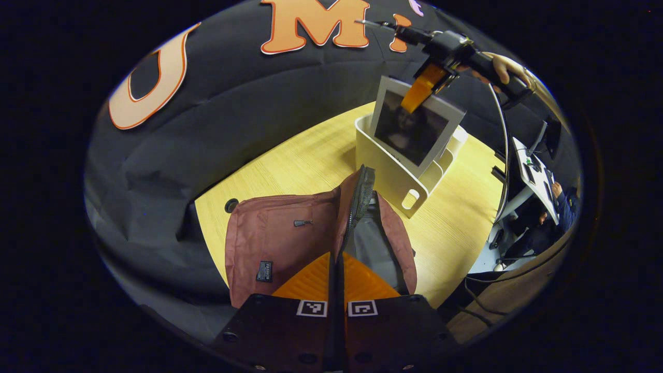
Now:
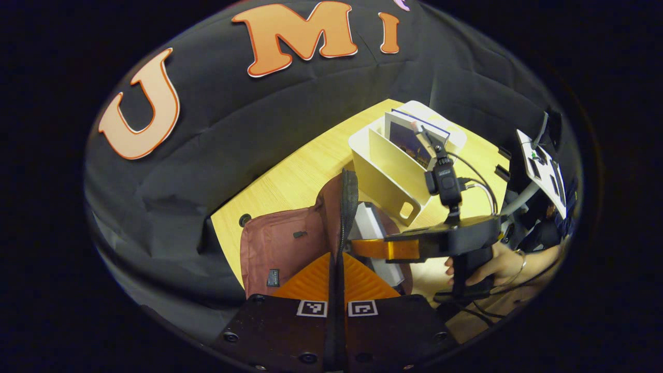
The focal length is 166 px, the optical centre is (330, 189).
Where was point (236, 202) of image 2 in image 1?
[223, 186]
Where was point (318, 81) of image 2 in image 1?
[326, 67]
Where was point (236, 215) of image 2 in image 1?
[223, 200]
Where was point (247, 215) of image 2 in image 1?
[235, 200]
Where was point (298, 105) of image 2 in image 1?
[302, 88]
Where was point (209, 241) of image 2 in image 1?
[190, 227]
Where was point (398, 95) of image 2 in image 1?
hidden
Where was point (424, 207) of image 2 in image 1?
[428, 198]
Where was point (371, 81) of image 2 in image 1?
[375, 76]
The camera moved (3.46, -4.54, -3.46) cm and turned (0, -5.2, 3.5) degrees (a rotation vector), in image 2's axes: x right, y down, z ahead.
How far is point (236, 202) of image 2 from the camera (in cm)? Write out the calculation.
Match in image 1: (223, 186)
Lens distortion: too large to triangulate
Depth ≈ 57.1 cm
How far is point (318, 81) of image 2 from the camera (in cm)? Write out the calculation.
Match in image 1: (326, 67)
Lens distortion: too large to triangulate
Depth ≈ 43.7 cm
